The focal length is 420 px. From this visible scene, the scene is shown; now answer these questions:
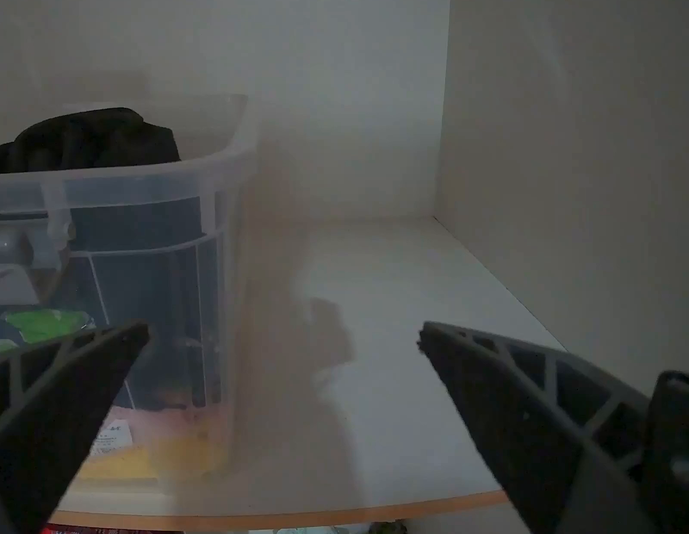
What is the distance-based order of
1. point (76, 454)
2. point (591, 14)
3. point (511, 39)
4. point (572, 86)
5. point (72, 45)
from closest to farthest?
point (76, 454) → point (591, 14) → point (572, 86) → point (511, 39) → point (72, 45)

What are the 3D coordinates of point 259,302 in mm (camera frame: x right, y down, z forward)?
(-98, 43, 493)

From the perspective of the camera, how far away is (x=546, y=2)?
39.9 centimetres

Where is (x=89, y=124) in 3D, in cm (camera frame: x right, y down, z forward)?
(-17.7, -9.7, 25.9)

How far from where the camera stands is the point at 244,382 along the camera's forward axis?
1.245 ft

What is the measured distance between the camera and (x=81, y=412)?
3.14 inches

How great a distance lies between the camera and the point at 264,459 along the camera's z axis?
0.313 meters

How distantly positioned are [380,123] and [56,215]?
59.4 cm

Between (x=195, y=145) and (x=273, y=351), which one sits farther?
(x=195, y=145)

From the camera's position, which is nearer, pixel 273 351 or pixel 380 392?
pixel 380 392

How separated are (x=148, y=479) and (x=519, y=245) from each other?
45.5 cm

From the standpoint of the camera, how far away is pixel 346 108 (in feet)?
2.144

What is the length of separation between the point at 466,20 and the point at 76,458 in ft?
2.185

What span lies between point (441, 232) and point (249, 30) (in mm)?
439

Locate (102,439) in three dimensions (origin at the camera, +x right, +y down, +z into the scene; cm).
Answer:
(-14.4, 10.8, 23.7)

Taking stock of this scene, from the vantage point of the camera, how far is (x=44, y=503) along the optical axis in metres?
0.067

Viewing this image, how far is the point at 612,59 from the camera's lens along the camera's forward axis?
0.333 m

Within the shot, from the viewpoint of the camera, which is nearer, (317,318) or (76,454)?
(76,454)

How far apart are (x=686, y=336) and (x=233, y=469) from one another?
34.6 cm

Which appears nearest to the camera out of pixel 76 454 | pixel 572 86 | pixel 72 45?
pixel 76 454

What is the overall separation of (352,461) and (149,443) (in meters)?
0.147

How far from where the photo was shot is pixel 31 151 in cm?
24.0

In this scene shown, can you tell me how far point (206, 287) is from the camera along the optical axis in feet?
0.657
